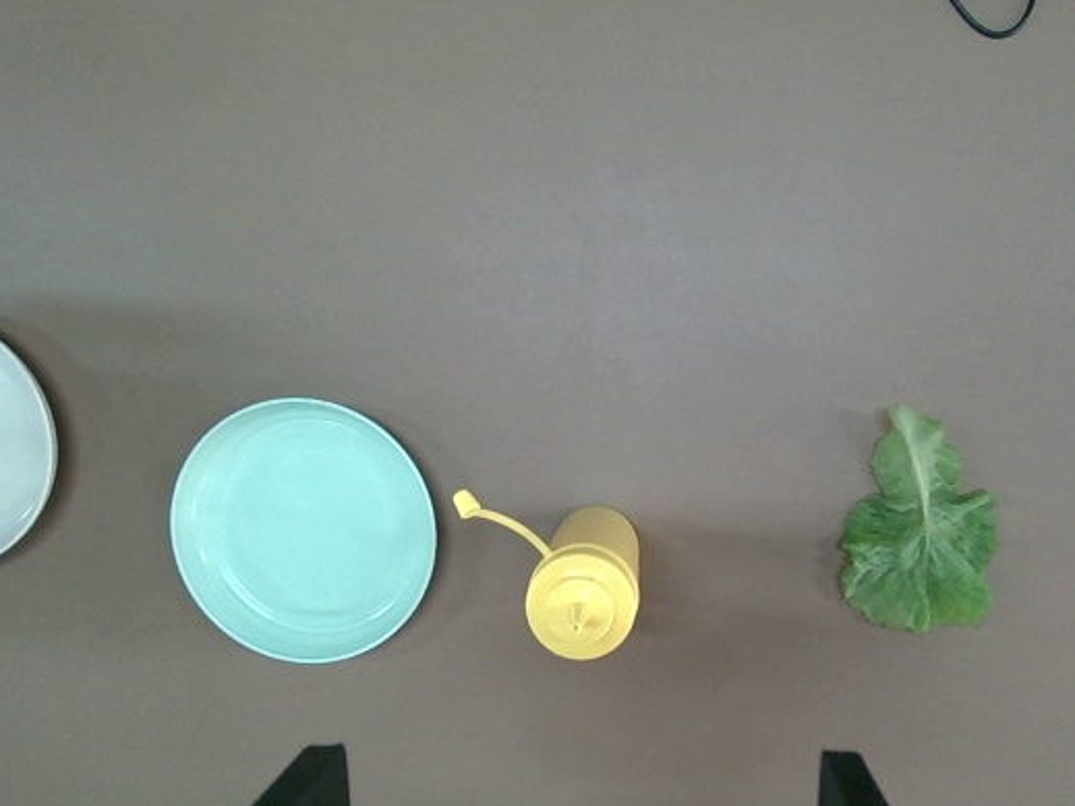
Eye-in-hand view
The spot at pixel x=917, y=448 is 2.1 cm above the table.
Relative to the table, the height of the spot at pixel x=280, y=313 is 0.0 cm.
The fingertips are 44.1 cm off the table.
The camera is 59.5 cm above the table.
